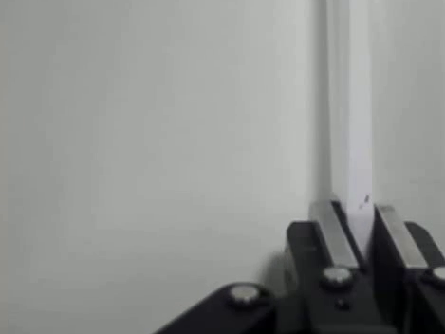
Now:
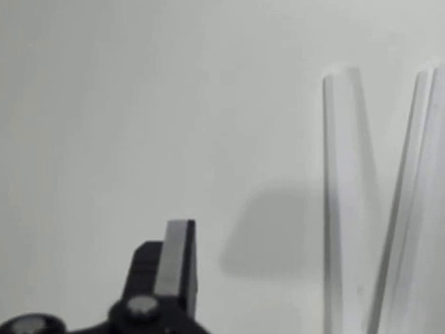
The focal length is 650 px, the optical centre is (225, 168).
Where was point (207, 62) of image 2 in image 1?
out of view
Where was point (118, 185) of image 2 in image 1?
[181, 33]
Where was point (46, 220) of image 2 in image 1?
[112, 70]
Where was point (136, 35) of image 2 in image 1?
out of view
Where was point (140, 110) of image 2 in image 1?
out of view
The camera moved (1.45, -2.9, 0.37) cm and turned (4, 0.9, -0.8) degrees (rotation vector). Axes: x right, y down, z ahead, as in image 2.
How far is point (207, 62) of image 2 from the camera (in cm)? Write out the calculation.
Same point in image 1: out of view, so can't triangulate
Depth ~ 17.6 cm
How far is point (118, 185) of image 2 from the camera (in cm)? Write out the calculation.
Same point in image 1: (181, 33)
Lens distortion: small
With the camera's turn undone = (181, 33) rotated by (-4, -0.9, 0.8) degrees = (173, 79)
Parallax in y = 79 - 185 = -106 px
Pixels from centre = 79 - 168 = -89 px
Depth = (focal length * move down - pixels from centre * move ahead) / parallax = (650 * (-2.9) - (-89) * 0.37) / (-106) = (-1885 - (-32.93)) / (-106) = -1852.07 / (-106) = 17.5 cm
